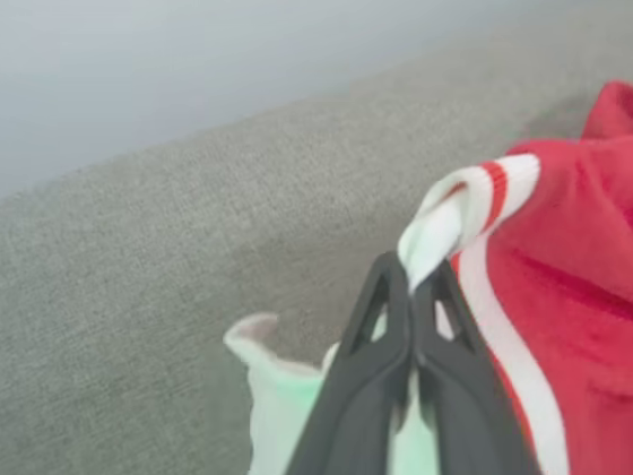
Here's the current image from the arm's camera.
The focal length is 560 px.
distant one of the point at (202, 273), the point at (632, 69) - The point at (632, 69)
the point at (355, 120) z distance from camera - 29.3 centimetres
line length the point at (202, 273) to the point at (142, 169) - 6.5 centimetres
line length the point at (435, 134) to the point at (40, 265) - 19.2 centimetres
